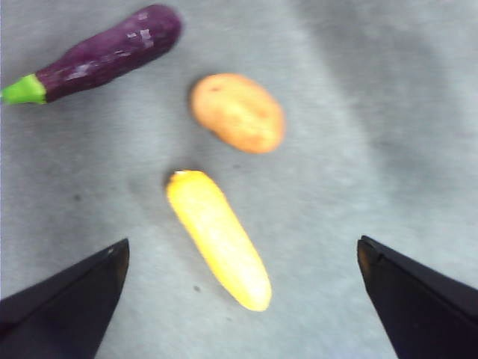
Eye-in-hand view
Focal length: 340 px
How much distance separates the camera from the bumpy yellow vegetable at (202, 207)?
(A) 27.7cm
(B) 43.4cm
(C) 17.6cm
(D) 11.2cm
(A)
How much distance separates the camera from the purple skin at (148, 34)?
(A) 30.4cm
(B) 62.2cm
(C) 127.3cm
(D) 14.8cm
(A)
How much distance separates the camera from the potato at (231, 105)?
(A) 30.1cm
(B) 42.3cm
(A)
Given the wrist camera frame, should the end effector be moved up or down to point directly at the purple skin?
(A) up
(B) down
(A)
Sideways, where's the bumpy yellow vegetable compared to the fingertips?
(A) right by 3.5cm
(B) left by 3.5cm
(B)
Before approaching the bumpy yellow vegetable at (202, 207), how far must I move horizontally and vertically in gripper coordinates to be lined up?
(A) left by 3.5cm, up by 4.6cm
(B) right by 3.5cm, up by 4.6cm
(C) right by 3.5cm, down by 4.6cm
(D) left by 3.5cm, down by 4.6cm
(D)
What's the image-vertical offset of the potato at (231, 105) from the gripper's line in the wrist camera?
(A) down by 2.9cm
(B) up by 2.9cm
(B)
